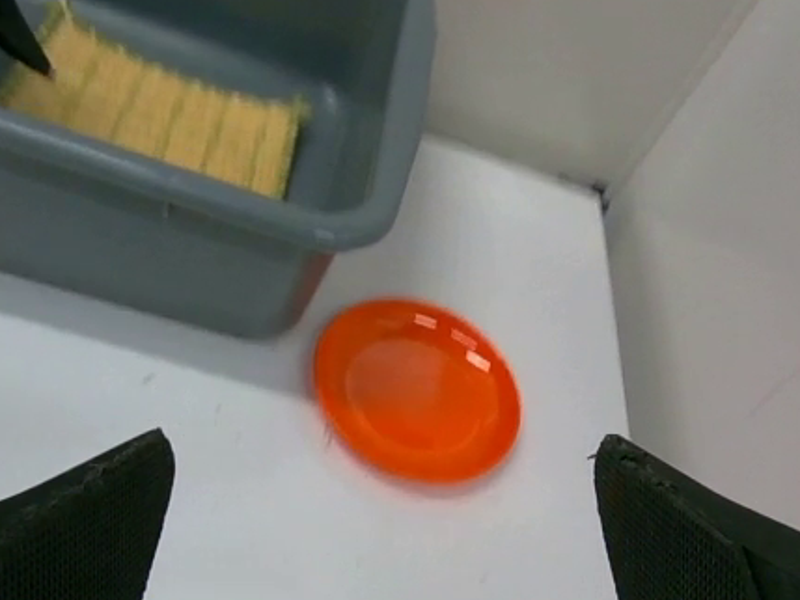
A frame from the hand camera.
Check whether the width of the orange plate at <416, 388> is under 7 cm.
nope
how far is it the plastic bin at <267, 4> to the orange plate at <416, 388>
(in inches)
approximately 14.4 in
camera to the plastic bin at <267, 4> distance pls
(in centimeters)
approximately 62.4 cm
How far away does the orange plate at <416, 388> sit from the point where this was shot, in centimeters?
approximately 51.1 cm
